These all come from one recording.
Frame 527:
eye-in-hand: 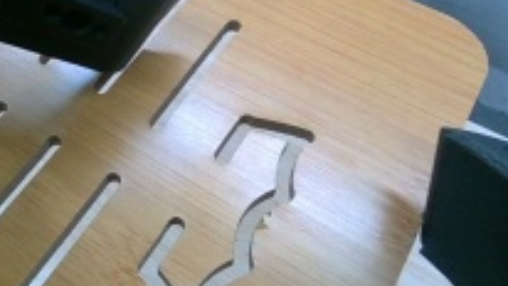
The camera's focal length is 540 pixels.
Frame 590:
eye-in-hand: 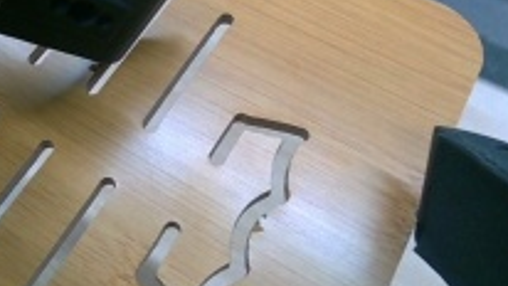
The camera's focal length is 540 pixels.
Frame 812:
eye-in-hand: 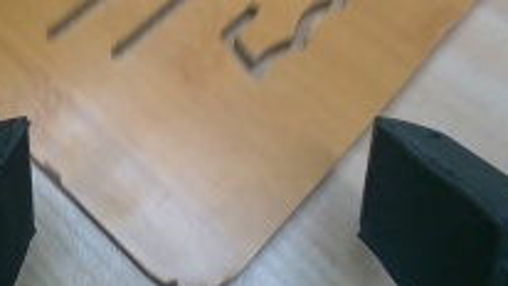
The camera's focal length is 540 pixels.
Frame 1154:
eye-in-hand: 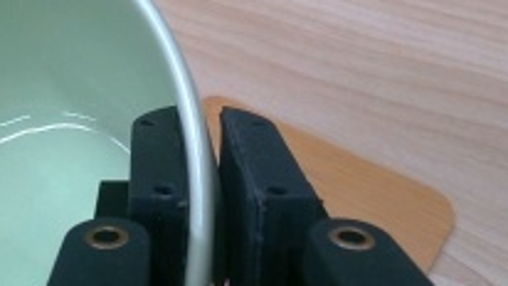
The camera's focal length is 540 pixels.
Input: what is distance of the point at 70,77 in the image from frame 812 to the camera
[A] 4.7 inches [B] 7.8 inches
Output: [A] 4.7 inches
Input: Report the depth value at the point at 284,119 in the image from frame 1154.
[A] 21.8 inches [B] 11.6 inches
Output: [B] 11.6 inches
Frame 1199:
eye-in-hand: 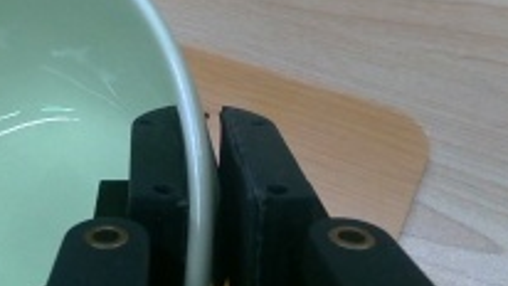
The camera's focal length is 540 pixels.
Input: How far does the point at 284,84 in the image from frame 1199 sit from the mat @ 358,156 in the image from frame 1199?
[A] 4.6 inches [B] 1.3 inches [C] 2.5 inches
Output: [B] 1.3 inches
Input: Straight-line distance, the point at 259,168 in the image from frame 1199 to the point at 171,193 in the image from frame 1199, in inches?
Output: 0.6 inches
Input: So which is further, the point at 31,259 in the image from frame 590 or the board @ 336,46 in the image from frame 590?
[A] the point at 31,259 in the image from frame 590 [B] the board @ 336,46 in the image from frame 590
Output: [B] the board @ 336,46 in the image from frame 590
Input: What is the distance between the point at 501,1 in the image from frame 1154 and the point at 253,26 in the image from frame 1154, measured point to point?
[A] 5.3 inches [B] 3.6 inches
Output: [A] 5.3 inches
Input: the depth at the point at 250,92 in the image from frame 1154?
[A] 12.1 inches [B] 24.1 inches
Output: [A] 12.1 inches
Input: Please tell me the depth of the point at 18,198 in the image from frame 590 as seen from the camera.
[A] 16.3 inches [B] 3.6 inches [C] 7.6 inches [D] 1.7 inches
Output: [B] 3.6 inches
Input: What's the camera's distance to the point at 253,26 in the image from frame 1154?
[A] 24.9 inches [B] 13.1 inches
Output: [B] 13.1 inches
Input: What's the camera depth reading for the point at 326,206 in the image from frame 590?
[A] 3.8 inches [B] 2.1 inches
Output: [A] 3.8 inches
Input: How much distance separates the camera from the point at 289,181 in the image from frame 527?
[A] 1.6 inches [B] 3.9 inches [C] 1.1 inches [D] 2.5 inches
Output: [B] 3.9 inches
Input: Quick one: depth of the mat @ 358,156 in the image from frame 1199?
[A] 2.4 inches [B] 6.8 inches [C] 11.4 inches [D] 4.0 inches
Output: [B] 6.8 inches
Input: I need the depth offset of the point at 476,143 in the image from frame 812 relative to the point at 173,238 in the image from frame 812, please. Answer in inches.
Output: 0.8 inches
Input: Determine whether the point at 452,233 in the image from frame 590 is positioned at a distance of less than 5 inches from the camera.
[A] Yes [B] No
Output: [A] Yes
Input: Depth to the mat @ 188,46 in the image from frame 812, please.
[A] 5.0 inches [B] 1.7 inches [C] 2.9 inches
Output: [A] 5.0 inches
